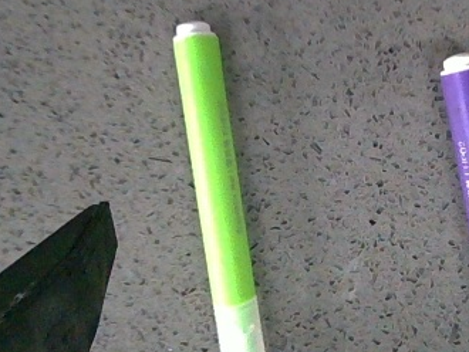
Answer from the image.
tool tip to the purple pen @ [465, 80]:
10 centimetres
